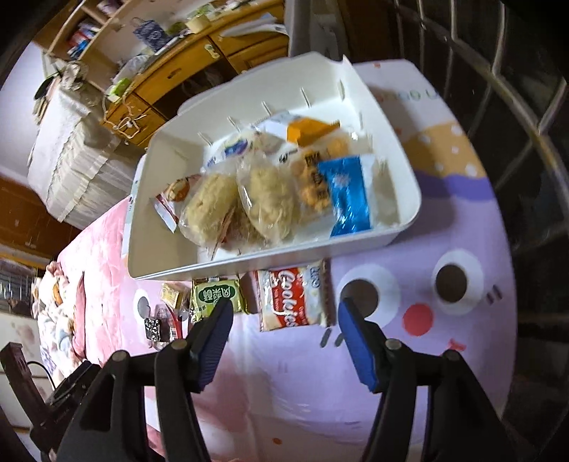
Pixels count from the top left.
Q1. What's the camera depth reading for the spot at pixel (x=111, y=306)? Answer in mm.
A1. 584

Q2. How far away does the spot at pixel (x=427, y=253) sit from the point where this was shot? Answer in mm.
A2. 186

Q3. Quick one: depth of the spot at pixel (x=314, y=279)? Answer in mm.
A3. 210

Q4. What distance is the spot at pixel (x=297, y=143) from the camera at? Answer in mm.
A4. 210

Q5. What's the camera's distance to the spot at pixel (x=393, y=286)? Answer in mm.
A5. 193

